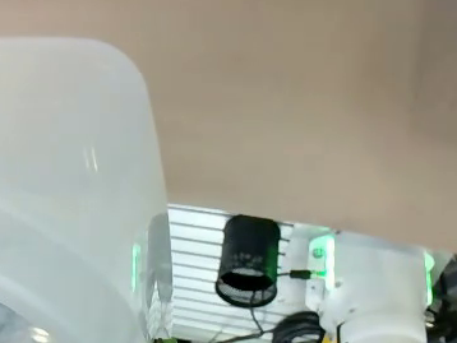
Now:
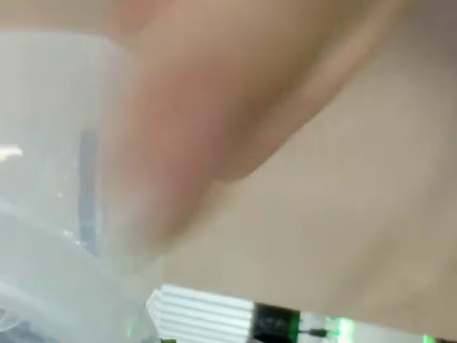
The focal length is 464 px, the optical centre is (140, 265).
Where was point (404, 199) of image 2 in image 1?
[392, 35]
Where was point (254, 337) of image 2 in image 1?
[226, 281]
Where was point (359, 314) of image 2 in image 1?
[351, 217]
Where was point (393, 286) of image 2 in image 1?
[391, 170]
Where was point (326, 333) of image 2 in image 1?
[310, 274]
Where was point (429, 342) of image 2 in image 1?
[432, 280]
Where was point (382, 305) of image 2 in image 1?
[379, 202]
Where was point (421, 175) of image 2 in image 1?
out of view
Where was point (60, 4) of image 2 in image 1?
out of view
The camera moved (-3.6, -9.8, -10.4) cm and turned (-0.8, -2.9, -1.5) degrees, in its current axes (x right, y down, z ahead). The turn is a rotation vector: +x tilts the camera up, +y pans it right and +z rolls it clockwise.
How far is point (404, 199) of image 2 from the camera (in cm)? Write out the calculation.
Same point in image 1: (392, 35)
Lens distortion: too large to triangulate
Estimated depth ≈ 34.5 cm
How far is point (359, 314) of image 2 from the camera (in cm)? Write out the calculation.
Same point in image 1: (351, 217)
Lens distortion: too large to triangulate
Estimated depth ≈ 47.9 cm
